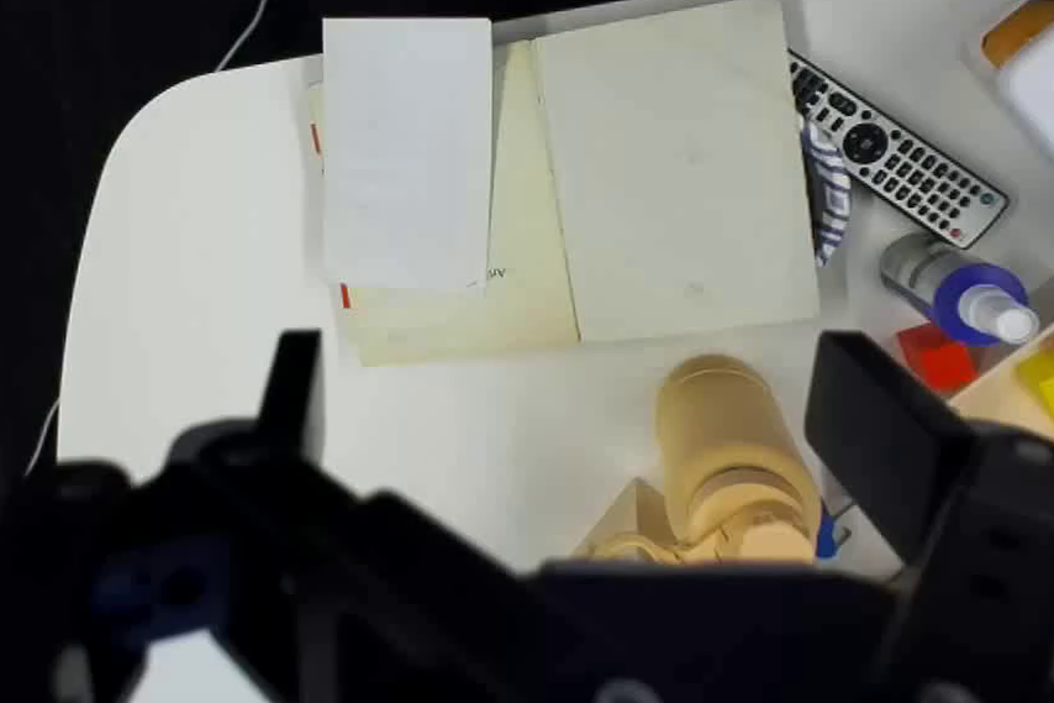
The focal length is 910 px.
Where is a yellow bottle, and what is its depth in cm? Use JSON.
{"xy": [721, 431], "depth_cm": 58.0}
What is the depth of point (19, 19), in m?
1.594
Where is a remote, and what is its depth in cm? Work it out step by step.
Position in the image: (896, 148)
Edges: (795, 97), (992, 229)
Size in the image = √((992 − 795)² + (229 − 97)²) = 237 px
Physical size ≈ 17.0 cm
Distance from the camera = focal length × physical size ÷ size in the image = 910 × 17.0 ÷ 237 = 65.3 cm
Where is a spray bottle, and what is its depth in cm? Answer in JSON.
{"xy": [957, 284], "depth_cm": 56.2}
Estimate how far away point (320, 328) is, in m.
0.778
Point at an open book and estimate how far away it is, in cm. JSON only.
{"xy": [685, 171], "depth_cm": 67.4}
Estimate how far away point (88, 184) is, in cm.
161.3
